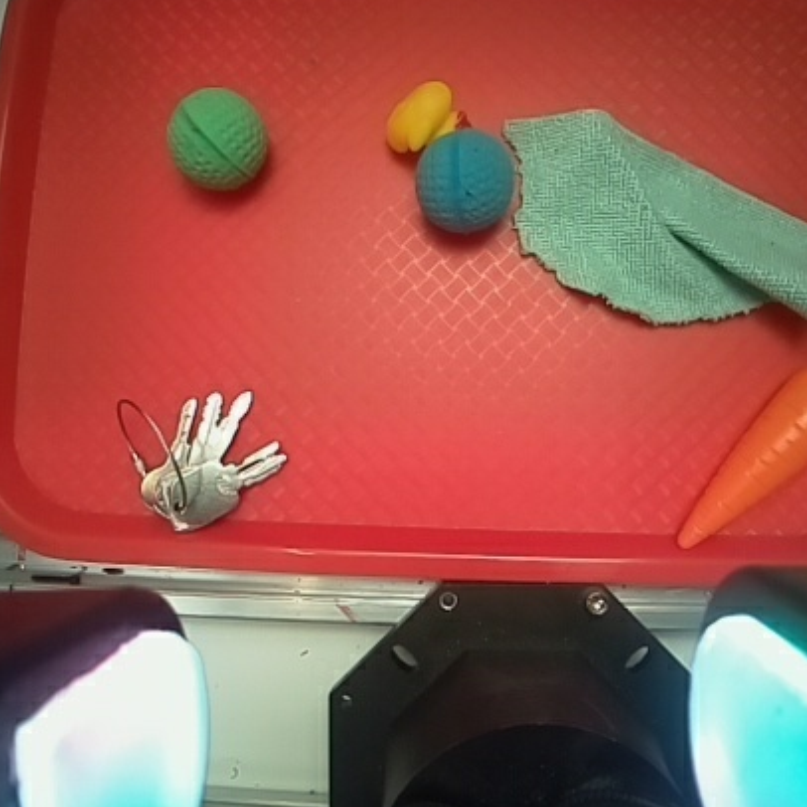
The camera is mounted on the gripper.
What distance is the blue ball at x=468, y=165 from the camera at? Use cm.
About 26.0 cm from the camera.
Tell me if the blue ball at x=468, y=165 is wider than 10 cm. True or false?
false
